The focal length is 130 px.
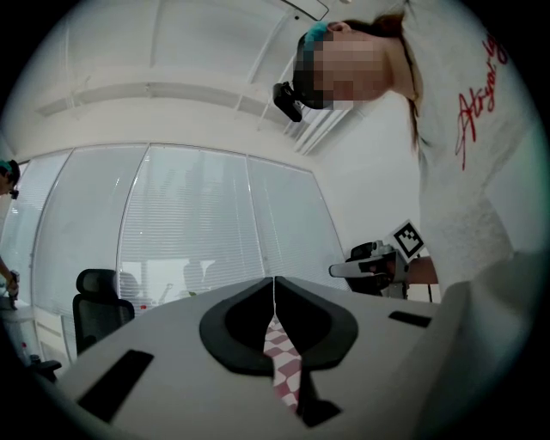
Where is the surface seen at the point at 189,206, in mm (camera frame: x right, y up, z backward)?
(-677, 94, -927)

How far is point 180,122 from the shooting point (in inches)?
46.31

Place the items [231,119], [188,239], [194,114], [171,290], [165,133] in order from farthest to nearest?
[231,119]
[194,114]
[165,133]
[188,239]
[171,290]

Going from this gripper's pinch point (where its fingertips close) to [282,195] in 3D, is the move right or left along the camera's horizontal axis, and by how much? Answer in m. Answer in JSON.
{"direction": "right", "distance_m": 0.084}

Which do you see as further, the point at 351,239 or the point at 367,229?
the point at 351,239

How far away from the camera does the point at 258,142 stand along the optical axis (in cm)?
165.3

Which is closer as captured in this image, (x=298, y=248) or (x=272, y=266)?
(x=272, y=266)

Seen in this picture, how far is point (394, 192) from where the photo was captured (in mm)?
1151

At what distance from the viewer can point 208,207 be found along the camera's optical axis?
1005mm

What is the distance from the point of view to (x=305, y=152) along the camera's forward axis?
2.065 m

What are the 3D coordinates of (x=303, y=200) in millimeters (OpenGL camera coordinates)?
(369, 222, -1583)

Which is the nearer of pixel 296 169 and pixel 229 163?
pixel 229 163

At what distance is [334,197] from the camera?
1820 mm

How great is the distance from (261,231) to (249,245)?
0.173 m

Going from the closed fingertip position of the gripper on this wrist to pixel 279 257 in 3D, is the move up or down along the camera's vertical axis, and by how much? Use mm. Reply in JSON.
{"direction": "down", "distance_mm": 296}

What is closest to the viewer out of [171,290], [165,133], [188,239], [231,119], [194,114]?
[171,290]

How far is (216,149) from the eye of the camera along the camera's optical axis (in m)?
1.258

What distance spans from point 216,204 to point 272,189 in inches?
25.33

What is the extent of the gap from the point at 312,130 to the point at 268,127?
74.8 centimetres

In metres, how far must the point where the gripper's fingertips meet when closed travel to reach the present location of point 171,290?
0.960

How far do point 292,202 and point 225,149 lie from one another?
975 millimetres

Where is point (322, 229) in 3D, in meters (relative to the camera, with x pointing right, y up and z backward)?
(0.598, -0.131, -1.538)

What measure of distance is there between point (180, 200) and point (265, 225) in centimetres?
76.9

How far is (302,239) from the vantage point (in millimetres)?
1332

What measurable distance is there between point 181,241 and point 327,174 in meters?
2.103

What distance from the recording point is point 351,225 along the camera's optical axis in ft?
5.139

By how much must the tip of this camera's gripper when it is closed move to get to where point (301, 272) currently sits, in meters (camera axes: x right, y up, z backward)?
(0.247, -0.462, -1.047)
